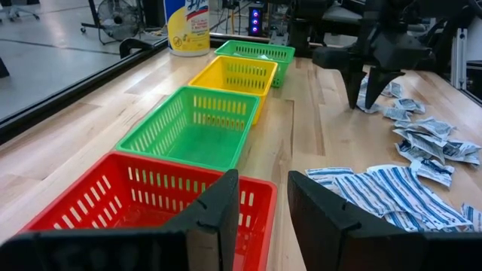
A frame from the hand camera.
| L/R of the green tray at <191, 134> w.r.t. gripper | left |
| L/R of the red basket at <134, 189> w.r.t. gripper | left |
| wrist cam up-down from the tool axis to the red basket | down 7.8 cm |
